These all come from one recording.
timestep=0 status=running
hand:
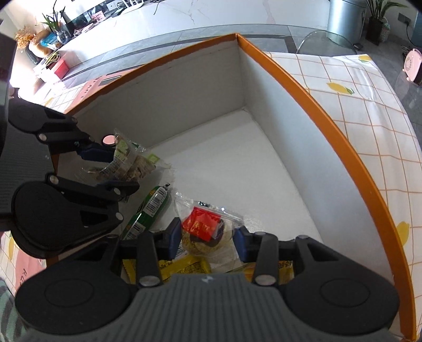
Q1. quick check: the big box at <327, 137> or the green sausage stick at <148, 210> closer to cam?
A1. The big box

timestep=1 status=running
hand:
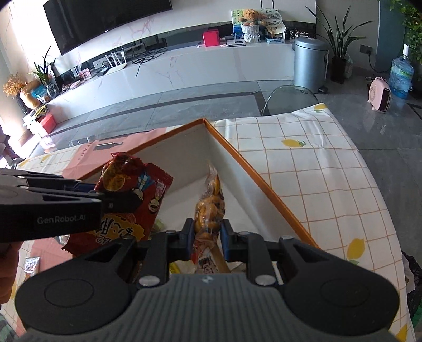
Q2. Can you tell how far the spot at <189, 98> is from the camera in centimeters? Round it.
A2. 135cm

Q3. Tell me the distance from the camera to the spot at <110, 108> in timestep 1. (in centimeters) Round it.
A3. 154cm

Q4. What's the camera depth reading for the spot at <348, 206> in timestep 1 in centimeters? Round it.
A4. 25cm

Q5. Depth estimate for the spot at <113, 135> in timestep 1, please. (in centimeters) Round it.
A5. 124cm

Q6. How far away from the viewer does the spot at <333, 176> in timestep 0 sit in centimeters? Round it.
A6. 11cm

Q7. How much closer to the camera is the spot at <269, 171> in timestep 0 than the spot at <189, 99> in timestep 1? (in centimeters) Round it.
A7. 114cm

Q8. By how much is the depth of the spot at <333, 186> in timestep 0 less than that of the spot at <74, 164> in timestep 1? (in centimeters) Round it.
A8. 32cm

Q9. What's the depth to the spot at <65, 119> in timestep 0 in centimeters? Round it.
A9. 14cm

